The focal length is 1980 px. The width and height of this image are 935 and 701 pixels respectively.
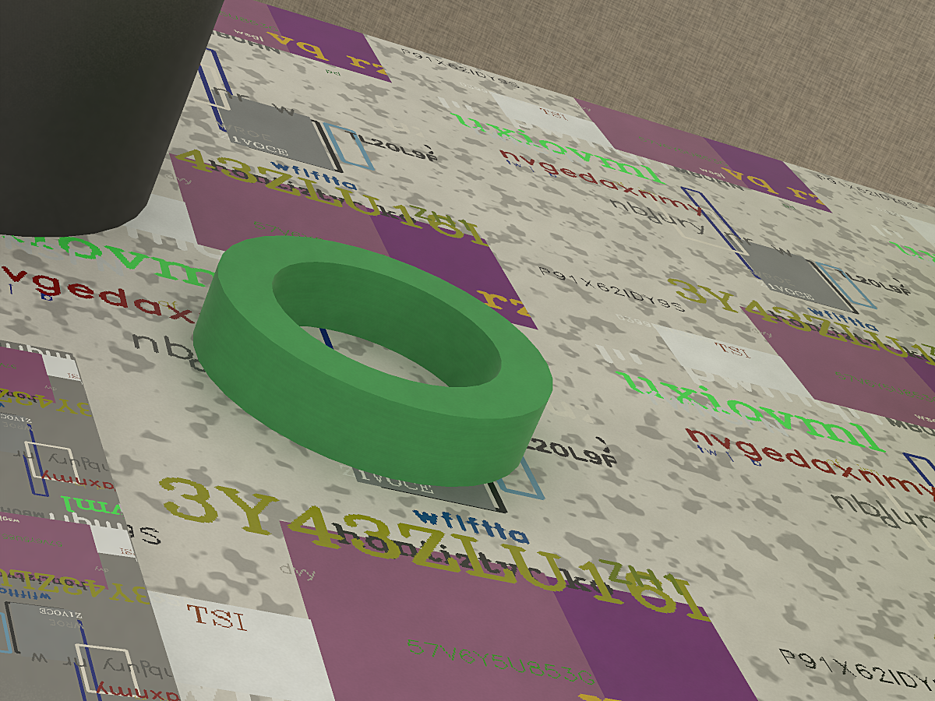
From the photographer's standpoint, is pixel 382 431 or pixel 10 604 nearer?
pixel 10 604

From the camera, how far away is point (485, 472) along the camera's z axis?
591 millimetres

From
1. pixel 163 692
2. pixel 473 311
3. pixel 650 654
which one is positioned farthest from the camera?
pixel 473 311

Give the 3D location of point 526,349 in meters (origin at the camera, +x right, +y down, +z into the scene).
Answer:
(0.019, 0.000, 0.637)

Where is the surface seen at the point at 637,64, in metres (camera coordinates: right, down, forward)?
(0.297, -0.500, 3.451)

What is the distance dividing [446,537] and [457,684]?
7.3cm

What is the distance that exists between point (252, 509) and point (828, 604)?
0.630ft

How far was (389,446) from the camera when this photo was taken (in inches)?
22.43

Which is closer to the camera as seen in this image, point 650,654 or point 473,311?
point 650,654

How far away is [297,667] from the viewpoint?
469mm

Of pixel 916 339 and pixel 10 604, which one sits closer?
pixel 10 604

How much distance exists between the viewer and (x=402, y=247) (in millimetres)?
748

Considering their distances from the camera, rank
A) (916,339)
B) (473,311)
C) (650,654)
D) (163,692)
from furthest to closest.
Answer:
(916,339) → (473,311) → (650,654) → (163,692)

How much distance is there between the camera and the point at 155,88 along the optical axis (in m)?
0.63

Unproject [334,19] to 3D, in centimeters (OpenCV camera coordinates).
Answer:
(-24.3, -60.7, 361.8)

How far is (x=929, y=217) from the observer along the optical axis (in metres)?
1.11

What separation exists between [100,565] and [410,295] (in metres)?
0.22

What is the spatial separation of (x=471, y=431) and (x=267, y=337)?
65mm

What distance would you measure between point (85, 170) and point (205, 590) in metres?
0.19

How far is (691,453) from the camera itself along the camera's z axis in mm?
676

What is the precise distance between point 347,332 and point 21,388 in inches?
6.34

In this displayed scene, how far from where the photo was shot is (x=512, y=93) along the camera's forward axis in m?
1.01

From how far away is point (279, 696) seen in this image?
456 millimetres
